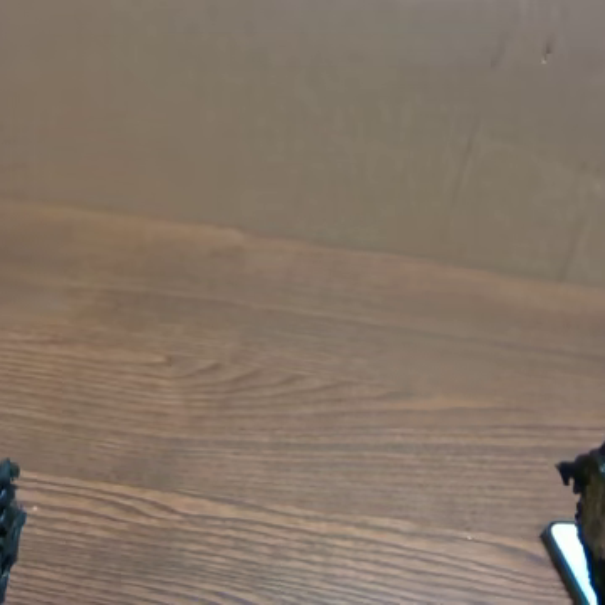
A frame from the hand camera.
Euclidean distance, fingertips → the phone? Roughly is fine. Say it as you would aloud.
Twenty-eight centimetres

